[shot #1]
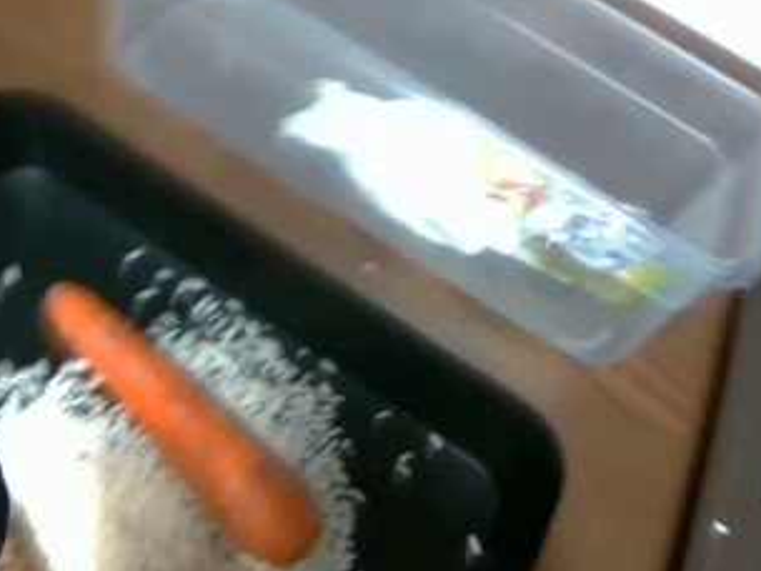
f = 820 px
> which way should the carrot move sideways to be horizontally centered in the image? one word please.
right
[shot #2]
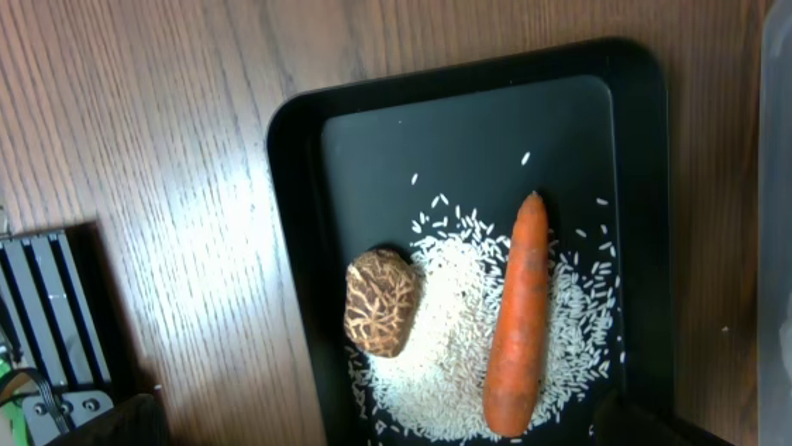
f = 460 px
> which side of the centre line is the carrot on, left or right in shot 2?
right
